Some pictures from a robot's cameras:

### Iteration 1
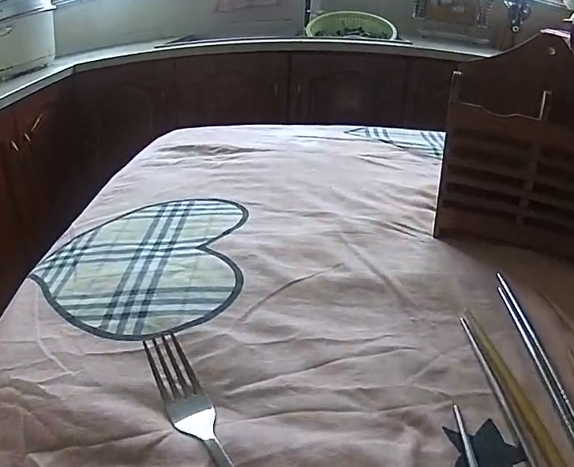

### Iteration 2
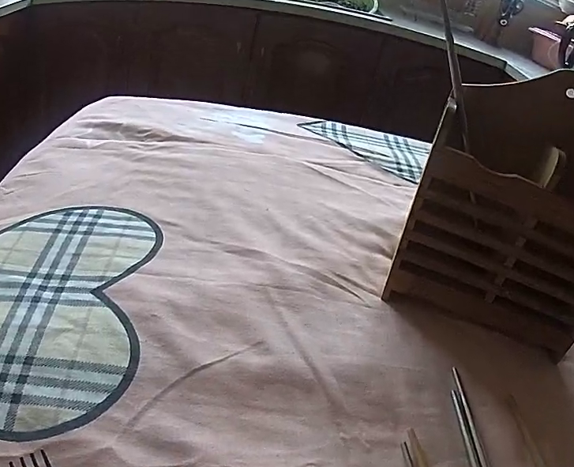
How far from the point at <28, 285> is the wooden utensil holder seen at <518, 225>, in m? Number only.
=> 0.314
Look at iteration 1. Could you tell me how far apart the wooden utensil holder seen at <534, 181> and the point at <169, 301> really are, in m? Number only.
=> 0.289
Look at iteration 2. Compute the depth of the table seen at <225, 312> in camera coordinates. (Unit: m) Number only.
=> 0.296
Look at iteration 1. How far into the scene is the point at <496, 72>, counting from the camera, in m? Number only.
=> 0.380
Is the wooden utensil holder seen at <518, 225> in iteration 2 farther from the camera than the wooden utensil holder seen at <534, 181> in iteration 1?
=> No.
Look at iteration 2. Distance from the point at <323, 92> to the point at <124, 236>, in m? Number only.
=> 1.136
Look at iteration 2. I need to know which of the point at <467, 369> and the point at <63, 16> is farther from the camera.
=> point at <63, 16>
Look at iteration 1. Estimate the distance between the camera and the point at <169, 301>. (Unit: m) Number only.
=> 0.322
